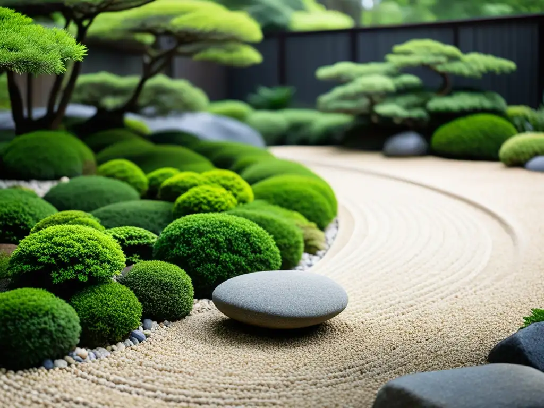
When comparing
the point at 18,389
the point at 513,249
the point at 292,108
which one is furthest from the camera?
the point at 292,108

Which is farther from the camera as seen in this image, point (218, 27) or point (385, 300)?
point (218, 27)

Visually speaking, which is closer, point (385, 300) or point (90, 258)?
point (90, 258)

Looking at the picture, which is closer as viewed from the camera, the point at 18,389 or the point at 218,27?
the point at 18,389

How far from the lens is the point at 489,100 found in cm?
1216

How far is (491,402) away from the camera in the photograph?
235 centimetres

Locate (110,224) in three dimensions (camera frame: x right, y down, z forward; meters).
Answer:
(-1.29, 0.16, 5.20)

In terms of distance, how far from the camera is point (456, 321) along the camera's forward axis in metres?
3.93

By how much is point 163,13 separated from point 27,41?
5.66m

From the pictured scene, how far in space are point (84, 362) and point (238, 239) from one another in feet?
4.87

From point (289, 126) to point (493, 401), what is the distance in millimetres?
13030

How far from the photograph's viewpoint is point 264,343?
3592 millimetres

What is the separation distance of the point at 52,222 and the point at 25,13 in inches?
185

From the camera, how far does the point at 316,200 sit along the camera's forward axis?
251 inches

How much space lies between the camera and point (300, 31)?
1634 centimetres

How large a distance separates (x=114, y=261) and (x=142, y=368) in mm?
724

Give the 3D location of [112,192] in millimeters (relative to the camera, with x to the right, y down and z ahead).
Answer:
(-1509, -113, 6137)

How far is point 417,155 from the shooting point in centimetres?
1233

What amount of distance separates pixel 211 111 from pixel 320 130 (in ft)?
8.35

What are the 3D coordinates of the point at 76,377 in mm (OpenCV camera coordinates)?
(-910, 811, 3025)

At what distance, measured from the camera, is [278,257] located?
4555mm

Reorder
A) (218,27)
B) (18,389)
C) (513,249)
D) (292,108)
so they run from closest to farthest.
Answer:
1. (18,389)
2. (513,249)
3. (218,27)
4. (292,108)

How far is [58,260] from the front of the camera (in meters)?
3.53
